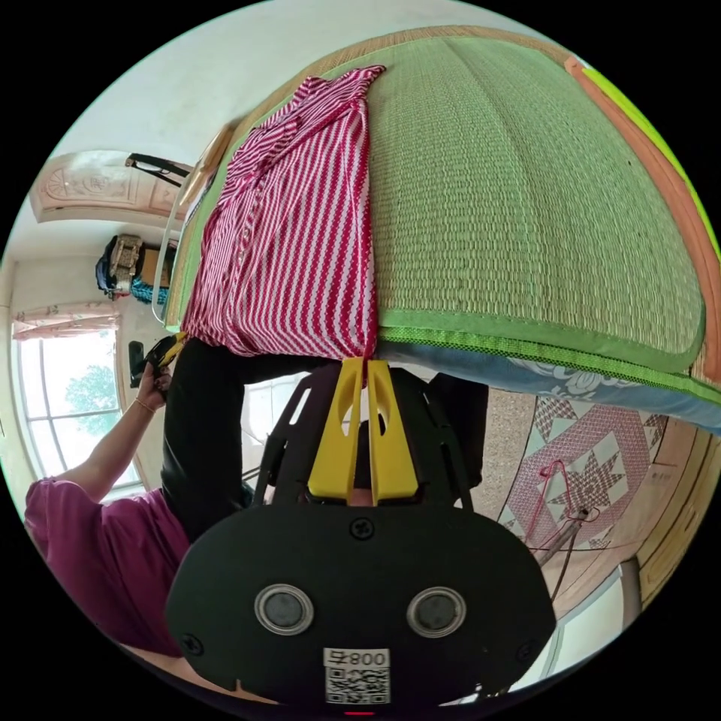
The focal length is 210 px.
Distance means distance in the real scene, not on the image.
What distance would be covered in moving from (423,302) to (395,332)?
0.108ft

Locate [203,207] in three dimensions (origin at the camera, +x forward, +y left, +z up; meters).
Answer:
(0.532, 0.624, 0.617)

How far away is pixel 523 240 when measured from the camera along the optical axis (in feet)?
0.359

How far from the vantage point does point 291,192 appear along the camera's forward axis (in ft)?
0.758

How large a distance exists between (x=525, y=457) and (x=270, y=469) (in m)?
0.800

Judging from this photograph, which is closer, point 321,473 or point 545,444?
point 321,473

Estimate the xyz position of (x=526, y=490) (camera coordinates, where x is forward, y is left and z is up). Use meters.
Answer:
(0.542, -0.576, -0.441)

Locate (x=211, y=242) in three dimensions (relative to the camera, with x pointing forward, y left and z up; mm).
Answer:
(414, 405, 327)

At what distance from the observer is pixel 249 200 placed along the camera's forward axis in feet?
0.972

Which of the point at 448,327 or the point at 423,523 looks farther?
the point at 448,327

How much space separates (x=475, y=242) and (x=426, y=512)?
16.8 centimetres

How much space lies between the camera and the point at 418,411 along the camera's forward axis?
86mm

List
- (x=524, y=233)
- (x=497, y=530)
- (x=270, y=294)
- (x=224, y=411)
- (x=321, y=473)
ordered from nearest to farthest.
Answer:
(x=497, y=530) → (x=321, y=473) → (x=524, y=233) → (x=270, y=294) → (x=224, y=411)

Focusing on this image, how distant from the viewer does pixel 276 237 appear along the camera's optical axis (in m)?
0.238

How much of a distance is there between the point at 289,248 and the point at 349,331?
0.482 feet

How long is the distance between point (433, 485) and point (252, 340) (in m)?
0.349

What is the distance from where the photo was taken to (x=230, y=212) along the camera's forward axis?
1.157 ft

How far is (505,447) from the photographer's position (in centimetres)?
59.5

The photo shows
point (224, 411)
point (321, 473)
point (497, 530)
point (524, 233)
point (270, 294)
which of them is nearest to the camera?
point (497, 530)

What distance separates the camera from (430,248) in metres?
0.146

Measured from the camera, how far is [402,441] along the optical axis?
74mm

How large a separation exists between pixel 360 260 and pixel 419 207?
71 millimetres

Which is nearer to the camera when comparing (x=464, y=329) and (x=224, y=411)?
(x=464, y=329)
